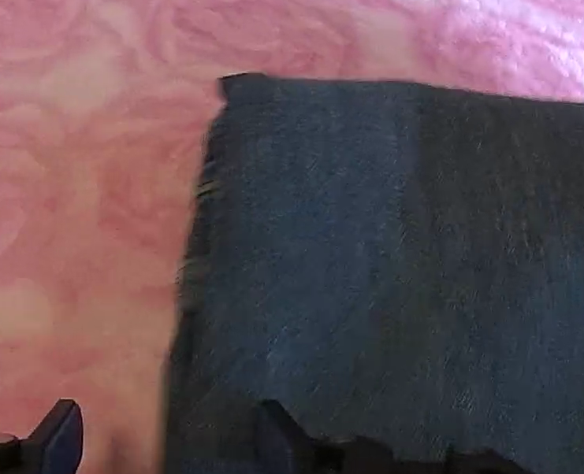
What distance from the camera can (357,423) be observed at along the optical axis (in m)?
0.169

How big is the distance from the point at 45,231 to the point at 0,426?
0.241 feet

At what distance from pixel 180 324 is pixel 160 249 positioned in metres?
0.034

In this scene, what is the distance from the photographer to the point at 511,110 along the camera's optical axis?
8.76 inches

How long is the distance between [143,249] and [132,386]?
0.051 meters

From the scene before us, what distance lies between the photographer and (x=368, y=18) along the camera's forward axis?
0.291 metres

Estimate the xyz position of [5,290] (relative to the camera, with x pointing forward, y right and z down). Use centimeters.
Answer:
(18.9, -9.9, 1.8)

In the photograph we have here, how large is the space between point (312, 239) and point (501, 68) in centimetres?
17.1

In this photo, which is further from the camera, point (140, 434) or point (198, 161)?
point (198, 161)

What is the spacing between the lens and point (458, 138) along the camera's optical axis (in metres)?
0.213

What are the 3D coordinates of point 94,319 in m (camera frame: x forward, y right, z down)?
(0.191, -0.067, 0.028)

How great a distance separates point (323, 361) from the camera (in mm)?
179

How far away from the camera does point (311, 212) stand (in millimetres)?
199

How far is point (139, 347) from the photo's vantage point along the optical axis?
0.189 m

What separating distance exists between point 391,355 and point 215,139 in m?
0.107

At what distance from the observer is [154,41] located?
257 millimetres

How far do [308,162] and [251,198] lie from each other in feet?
0.081

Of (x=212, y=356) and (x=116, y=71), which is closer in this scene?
(x=212, y=356)

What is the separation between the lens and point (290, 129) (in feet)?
0.703

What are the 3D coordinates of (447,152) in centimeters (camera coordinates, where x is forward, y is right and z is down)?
(21.1, 5.8, -3.1)
